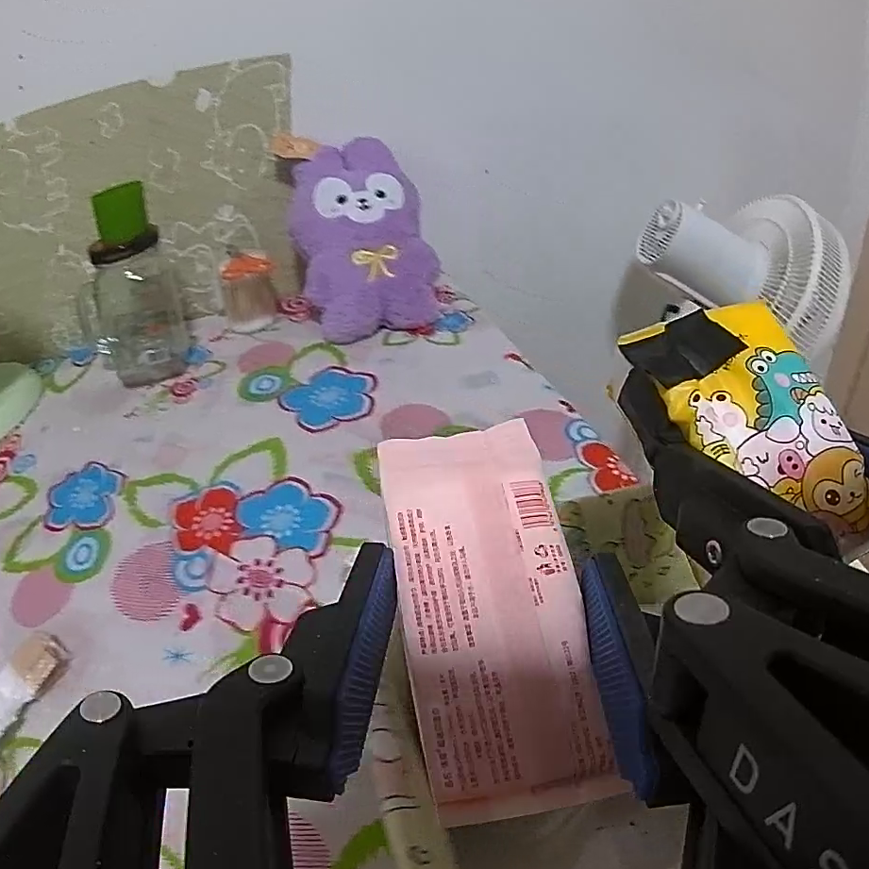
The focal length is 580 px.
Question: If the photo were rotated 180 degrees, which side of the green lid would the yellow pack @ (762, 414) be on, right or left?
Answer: left

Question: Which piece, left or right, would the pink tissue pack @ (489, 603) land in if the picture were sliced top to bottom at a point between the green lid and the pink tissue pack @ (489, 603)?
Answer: right

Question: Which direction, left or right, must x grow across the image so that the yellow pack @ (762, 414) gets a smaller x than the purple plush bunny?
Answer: left

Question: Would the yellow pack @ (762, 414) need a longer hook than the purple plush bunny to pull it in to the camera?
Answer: no

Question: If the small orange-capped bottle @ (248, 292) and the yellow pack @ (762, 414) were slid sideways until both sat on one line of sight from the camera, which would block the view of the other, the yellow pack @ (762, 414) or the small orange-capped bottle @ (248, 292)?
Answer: the yellow pack

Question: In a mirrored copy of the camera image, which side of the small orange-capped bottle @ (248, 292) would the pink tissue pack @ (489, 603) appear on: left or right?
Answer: left

